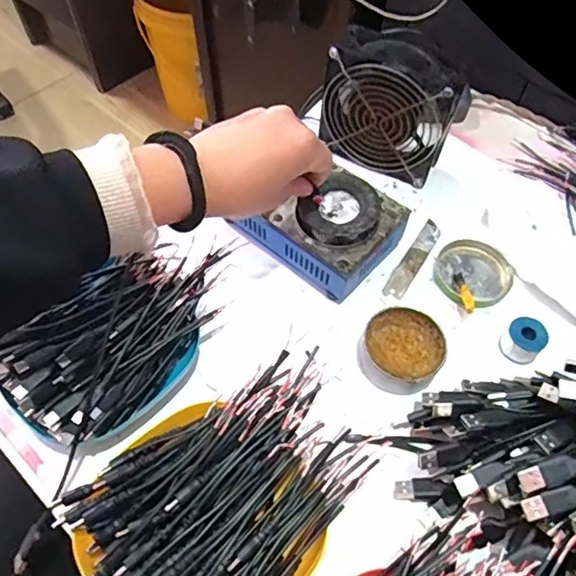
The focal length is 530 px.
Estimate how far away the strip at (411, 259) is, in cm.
48.4
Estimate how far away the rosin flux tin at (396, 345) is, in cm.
42.0
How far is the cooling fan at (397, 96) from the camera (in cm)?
50.3
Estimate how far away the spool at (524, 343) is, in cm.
42.5
